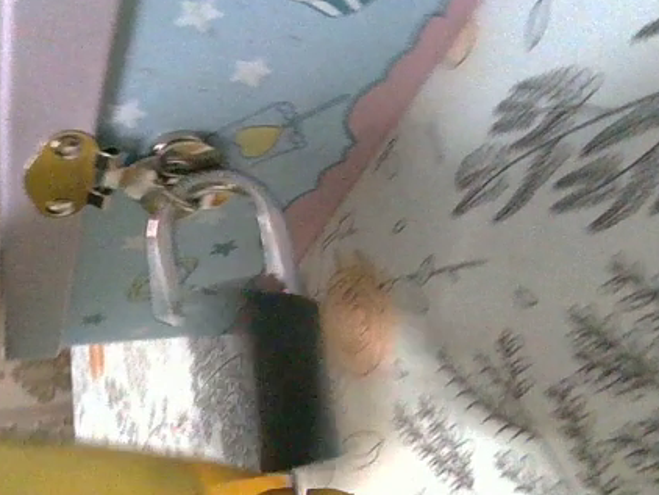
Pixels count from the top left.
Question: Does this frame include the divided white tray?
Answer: no

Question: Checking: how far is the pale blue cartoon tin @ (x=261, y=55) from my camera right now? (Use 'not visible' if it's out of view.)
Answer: Its depth is about 10.2 cm.

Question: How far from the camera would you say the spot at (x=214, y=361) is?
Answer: That's 22.9 cm.

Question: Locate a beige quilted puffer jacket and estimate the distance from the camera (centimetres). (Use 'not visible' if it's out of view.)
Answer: not visible

